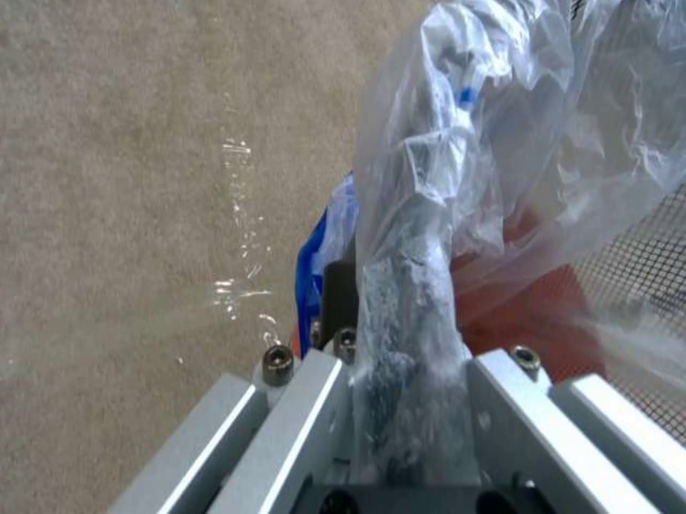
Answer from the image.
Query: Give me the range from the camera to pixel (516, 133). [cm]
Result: 13.3 cm from the camera.
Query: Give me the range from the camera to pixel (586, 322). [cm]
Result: 20.1 cm from the camera.
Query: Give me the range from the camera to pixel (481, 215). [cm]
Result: 14.2 cm from the camera.
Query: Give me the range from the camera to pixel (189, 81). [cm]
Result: 54.3 cm from the camera.
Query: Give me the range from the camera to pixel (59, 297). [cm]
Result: 38.1 cm from the camera.
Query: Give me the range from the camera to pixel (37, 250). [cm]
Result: 38.7 cm from the camera.
